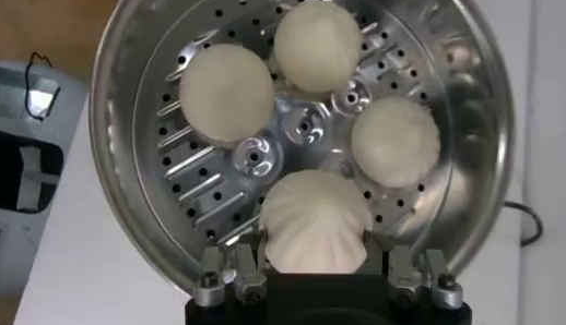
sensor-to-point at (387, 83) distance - 32.6 centimetres
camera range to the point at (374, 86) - 32.4 centimetres
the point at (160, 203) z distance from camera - 27.9 centimetres
